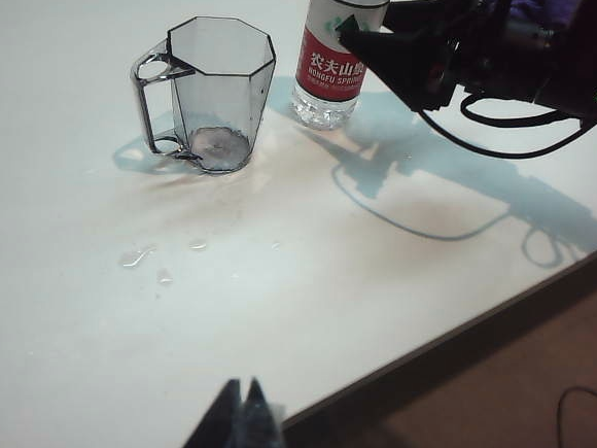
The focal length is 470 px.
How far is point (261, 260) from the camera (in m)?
0.355
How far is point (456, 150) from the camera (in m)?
0.475
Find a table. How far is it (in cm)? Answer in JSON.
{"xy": [259, 303], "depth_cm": 33.1}
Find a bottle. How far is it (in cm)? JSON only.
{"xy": [329, 65], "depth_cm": 41.0}
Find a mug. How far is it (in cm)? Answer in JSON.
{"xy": [218, 87], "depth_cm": 33.2}
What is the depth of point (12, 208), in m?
0.351
